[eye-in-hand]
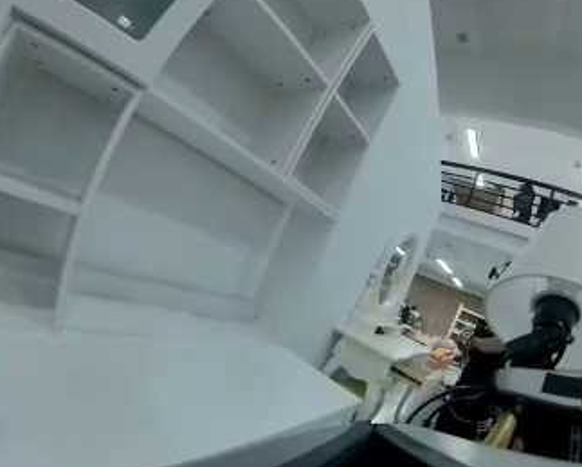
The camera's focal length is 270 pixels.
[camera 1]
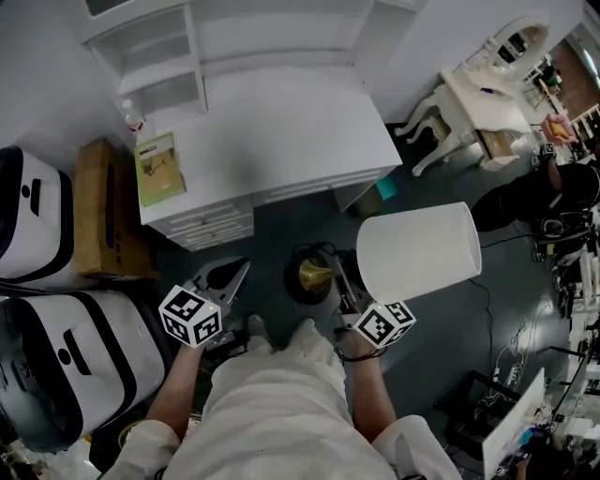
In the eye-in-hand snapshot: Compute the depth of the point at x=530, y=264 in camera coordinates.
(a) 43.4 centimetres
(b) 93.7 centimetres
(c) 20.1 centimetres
c
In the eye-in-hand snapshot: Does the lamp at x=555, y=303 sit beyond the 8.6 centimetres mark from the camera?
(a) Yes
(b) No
a
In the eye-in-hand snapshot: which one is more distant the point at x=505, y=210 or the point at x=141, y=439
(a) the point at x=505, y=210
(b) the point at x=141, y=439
a
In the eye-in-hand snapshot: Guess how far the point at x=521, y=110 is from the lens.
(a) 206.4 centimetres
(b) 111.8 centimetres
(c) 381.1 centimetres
c
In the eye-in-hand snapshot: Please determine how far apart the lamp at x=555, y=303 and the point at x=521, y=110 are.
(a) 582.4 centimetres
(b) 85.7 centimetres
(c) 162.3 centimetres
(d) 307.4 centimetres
a
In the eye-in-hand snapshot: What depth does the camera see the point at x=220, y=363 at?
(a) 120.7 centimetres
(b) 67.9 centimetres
b
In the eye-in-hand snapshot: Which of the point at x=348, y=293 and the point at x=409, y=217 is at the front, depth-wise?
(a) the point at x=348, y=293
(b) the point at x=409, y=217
a
